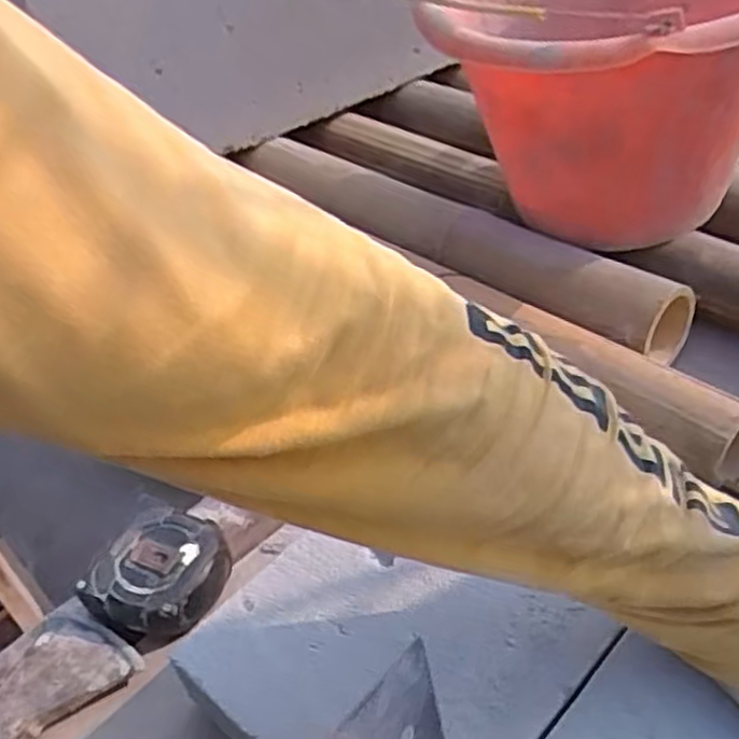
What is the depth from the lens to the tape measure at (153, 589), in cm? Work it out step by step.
Opposite edges: (107, 629), (214, 522)
True size across the line of sight ~ 10.3 cm
Size in pixels = sqrt((214 - 107)**2 + (629 - 522)**2) = 151 px
Focal length ~ 790 px
Distance from the camera = focal length * true size / size in pixels = 790 * 10.3 / 151 = 53.9 cm
